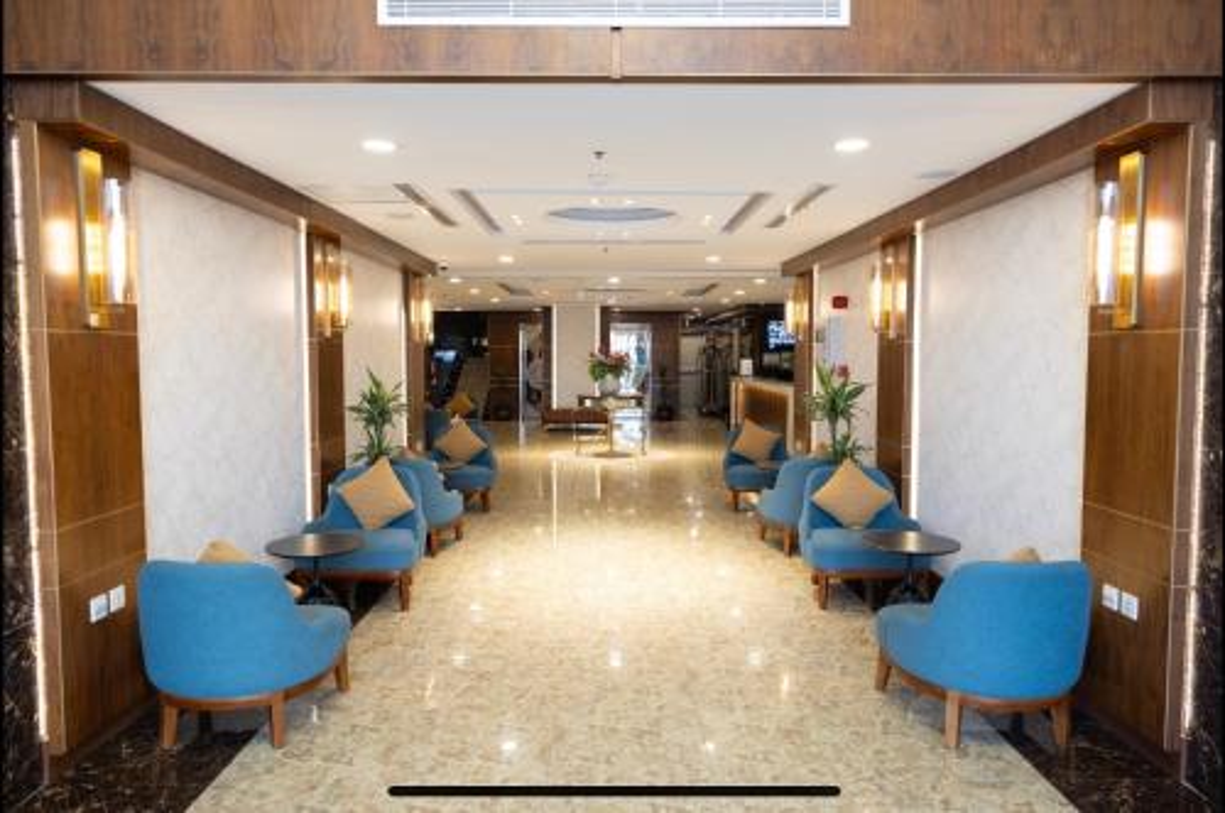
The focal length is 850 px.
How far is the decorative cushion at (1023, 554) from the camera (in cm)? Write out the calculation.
Opposite edges: (1005, 557), (1041, 557)
Physical size ≈ 16.9 cm
Apparent size = 1041 - 1005 = 36 px
Depth = focal length * physical size / apparent size = 850 * 16.9 / 36 = 399.0 cm
